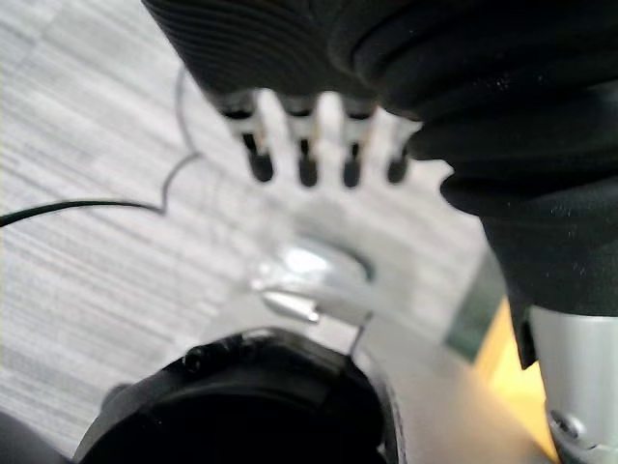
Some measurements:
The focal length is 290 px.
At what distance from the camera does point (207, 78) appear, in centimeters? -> About 9 centimeters from the camera.
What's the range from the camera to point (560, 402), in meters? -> It's roughly 0.09 meters from the lens.
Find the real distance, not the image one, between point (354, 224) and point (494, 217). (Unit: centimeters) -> About 47 centimeters, straight-line.
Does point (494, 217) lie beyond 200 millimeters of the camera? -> No.
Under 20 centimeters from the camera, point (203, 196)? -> No.
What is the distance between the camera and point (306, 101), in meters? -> It's about 0.10 meters away.
